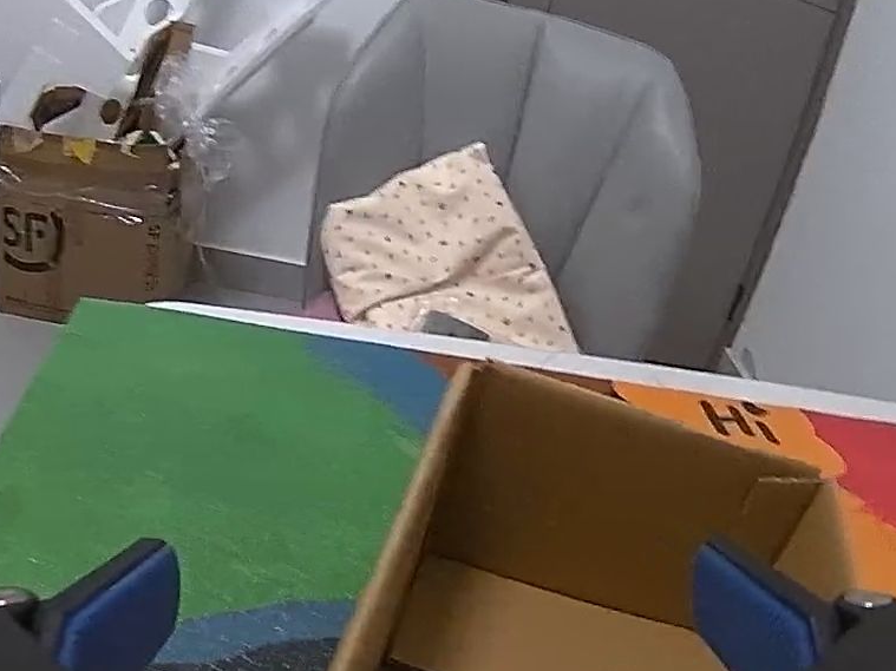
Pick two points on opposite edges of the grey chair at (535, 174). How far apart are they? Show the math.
Physical size ~ 46.5 cm
Edge pixels: (322, 135), (696, 205)
Size in pixels = sqrt((696 - 322)**2 + (205 - 135)**2) = 380 px
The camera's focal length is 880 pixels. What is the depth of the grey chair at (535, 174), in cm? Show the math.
Depth = focal length * physical size / size in pixels = 880 * 46.5 / 380 = 107.7 cm
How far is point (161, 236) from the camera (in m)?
1.70
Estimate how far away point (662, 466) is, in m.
0.34
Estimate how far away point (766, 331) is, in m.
2.10
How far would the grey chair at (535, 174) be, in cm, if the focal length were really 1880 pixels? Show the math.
Depth = focal length * physical size / size in pixels = 1880 * 46.5 / 380 = 230.1 cm
